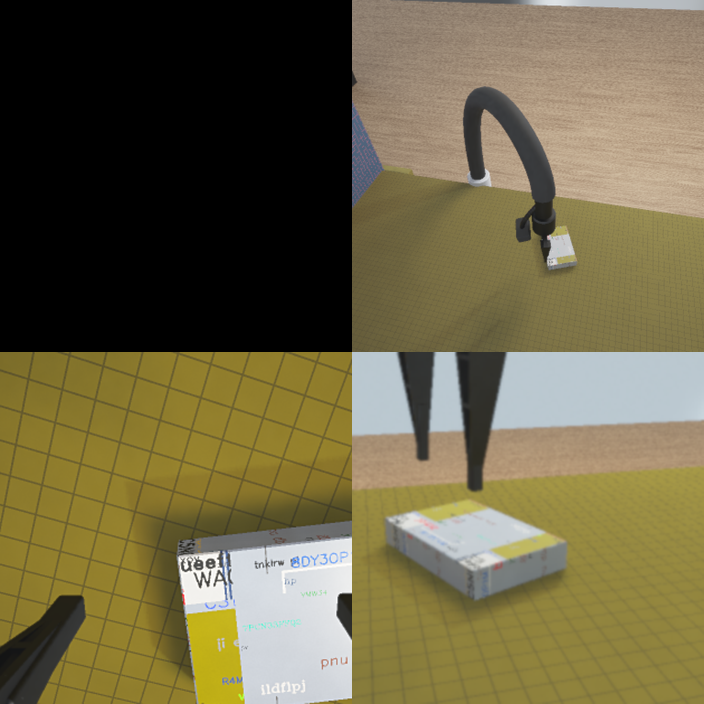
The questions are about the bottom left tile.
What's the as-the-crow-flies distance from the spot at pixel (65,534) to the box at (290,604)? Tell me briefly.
Best guess: 0.122 meters.
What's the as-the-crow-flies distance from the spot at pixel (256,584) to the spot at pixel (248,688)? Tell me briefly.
Best guess: 0.059 meters.
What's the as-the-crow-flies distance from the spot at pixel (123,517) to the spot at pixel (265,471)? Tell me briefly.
Best guess: 0.078 meters.
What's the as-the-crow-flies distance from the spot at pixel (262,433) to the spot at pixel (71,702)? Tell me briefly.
Best guess: 0.191 meters.
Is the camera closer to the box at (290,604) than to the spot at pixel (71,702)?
Yes.
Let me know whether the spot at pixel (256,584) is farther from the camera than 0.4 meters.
No.
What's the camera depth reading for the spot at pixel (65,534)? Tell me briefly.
Close to 0.206 meters.
